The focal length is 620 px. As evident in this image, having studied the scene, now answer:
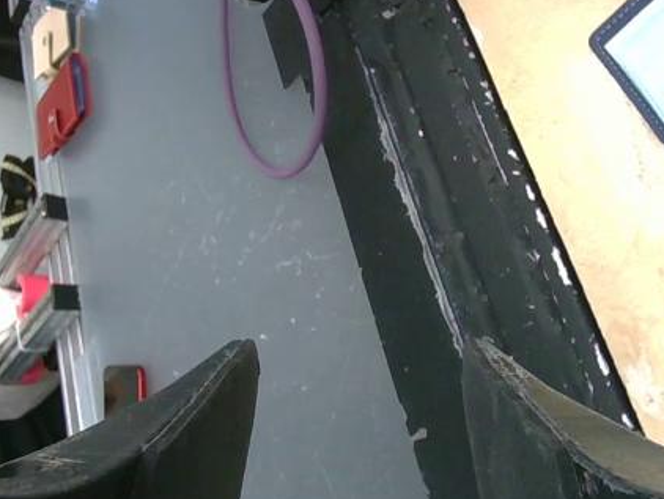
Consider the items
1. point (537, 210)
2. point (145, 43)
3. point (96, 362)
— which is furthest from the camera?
point (96, 362)

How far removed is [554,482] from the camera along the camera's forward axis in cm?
7.5

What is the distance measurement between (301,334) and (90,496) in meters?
0.32

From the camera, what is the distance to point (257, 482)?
1.332 ft

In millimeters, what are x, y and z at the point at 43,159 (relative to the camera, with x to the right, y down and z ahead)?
(-330, -102, 726)

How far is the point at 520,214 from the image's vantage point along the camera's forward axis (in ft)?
0.92

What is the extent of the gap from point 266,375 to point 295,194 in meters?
0.12

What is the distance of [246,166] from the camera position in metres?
0.44

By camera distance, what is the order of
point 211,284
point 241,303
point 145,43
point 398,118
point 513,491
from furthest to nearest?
point 145,43 → point 211,284 → point 241,303 → point 398,118 → point 513,491

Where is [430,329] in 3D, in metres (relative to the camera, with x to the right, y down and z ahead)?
(0.049, 0.040, 0.308)

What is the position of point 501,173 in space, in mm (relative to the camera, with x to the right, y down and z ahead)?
(79, -35, 288)

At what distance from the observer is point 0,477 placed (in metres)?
0.06

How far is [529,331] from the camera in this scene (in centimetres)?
27.1

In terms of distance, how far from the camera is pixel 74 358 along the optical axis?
0.66m

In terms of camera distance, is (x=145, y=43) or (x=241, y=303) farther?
(x=145, y=43)

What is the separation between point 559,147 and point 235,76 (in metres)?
0.27

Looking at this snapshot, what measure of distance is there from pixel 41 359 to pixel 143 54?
45.0 centimetres

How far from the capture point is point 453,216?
306 mm

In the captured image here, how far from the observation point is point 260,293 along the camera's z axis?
417mm

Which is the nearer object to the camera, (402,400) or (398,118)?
(402,400)

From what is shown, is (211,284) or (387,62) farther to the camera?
(211,284)

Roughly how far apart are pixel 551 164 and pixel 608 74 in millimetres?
43

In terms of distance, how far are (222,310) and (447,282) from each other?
200 millimetres
